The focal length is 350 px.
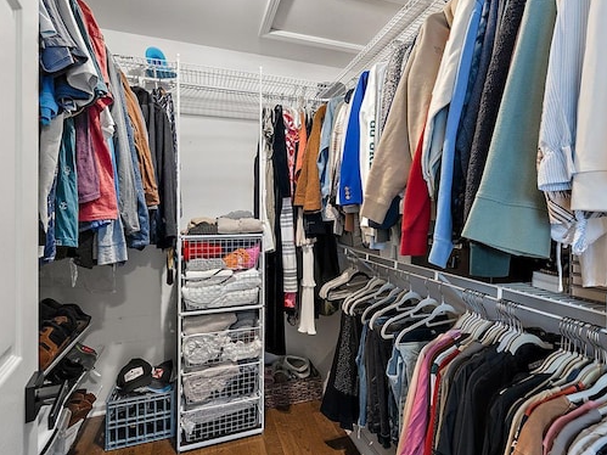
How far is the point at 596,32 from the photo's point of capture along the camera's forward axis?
0.49m

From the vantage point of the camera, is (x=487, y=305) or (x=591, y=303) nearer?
(x=591, y=303)

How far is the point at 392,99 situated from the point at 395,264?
781 mm

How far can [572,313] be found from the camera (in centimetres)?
106

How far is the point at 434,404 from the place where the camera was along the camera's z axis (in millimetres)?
1056

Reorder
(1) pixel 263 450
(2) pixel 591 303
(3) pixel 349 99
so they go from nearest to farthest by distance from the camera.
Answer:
(2) pixel 591 303, (3) pixel 349 99, (1) pixel 263 450

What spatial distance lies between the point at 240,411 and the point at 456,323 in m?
1.30

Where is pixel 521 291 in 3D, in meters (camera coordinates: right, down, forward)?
(0.62, 0.18, 0.96)

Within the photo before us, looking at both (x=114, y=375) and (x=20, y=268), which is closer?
(x=20, y=268)

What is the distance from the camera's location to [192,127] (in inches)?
90.1

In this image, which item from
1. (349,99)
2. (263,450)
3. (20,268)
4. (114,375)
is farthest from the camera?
(114,375)

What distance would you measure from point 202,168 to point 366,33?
4.32ft

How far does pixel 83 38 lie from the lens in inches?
40.4

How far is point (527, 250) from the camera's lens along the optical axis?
598 mm

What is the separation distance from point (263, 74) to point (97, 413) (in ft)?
7.62

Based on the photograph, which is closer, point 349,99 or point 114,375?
point 349,99

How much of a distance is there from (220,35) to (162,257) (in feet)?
4.61

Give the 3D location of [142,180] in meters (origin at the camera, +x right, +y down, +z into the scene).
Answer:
(-0.71, -0.21, 1.60)

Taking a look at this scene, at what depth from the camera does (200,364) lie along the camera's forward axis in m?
1.83

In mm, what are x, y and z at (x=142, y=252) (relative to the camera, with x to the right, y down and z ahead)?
(-976, 150, 2223)

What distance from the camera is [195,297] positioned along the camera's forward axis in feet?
5.83

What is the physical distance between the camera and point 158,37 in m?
2.16

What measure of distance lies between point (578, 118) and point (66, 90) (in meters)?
1.07
